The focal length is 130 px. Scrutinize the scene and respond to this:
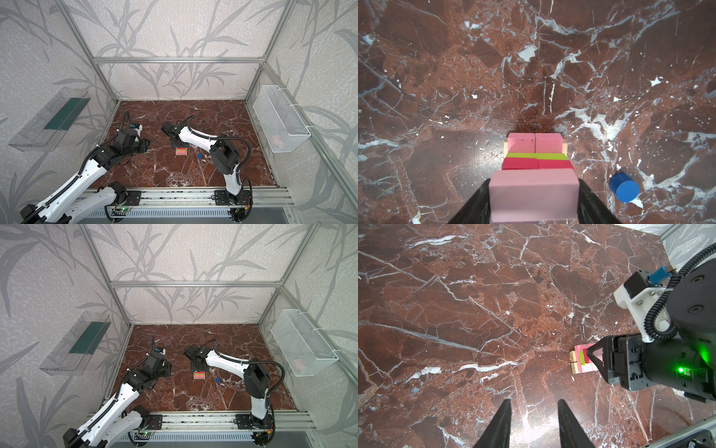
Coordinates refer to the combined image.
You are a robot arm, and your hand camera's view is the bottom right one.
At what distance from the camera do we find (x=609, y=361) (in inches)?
7.19

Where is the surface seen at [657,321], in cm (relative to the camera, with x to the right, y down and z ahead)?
(15.5, -1.7, 16.0)

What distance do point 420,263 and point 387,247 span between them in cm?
6.7

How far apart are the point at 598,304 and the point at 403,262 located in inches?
19.40

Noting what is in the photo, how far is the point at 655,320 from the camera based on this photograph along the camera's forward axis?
0.149m

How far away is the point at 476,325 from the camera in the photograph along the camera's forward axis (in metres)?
0.278

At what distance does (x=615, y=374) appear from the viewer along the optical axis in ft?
0.611

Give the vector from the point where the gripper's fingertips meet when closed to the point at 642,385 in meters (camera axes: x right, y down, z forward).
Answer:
(0.139, 0.010, 0.070)

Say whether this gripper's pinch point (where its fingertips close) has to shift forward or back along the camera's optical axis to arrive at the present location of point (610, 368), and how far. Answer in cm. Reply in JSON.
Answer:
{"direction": "forward", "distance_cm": 8.9}

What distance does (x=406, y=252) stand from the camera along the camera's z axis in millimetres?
273

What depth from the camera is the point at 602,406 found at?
31.4 centimetres

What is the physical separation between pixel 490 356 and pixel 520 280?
0.197 m

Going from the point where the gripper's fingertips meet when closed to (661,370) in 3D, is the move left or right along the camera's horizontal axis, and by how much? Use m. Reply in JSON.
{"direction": "right", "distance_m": 0.145}

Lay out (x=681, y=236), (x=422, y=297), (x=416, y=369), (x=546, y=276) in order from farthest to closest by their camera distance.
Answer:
1. (x=681, y=236)
2. (x=546, y=276)
3. (x=422, y=297)
4. (x=416, y=369)

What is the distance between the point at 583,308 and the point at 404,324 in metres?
0.418

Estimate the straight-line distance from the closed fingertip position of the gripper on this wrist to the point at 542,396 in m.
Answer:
0.201

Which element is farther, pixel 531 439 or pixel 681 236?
pixel 681 236

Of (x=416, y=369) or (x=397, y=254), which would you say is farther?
(x=397, y=254)

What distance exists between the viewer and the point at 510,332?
295 mm

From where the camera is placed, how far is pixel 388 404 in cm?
21.0

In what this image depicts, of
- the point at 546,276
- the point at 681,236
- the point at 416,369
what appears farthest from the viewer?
the point at 681,236

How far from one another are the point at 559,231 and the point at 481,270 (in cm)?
29.2

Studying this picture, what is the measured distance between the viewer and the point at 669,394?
0.383 meters

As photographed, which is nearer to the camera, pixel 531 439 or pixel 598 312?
pixel 531 439

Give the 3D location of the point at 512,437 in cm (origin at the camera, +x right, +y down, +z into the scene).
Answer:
(-4.7, 18.7, 24.7)

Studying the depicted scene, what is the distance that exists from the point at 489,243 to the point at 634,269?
521 mm

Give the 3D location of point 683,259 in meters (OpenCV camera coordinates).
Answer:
(0.663, -0.319, 0.566)
